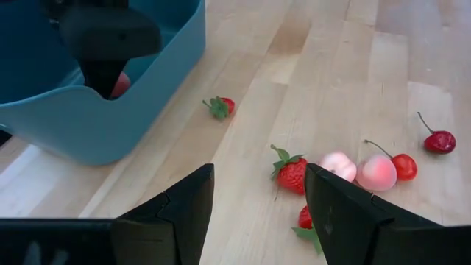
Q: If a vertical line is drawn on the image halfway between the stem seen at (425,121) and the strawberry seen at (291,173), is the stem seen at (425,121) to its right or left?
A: right
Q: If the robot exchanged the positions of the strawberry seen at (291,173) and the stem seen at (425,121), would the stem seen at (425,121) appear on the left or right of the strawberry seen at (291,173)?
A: left
